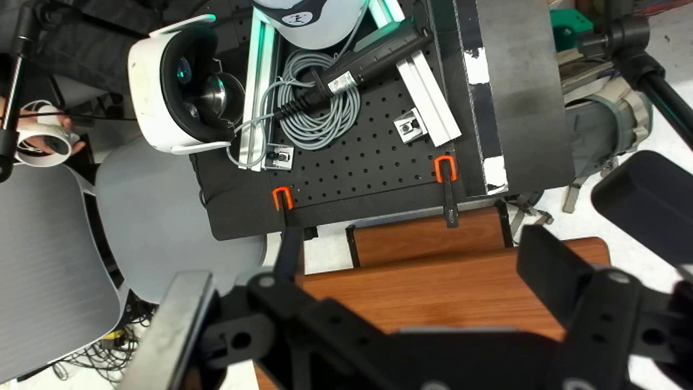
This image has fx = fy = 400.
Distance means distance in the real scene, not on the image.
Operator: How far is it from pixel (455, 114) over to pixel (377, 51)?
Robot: 147 mm
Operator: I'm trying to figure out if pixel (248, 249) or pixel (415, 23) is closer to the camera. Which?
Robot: pixel (415, 23)
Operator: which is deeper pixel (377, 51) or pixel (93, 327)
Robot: pixel (93, 327)
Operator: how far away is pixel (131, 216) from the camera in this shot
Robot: 901 mm
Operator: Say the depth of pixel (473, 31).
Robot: 564 mm
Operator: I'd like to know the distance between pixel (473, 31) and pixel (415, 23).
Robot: 84 mm
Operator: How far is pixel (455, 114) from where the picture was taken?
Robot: 587 mm
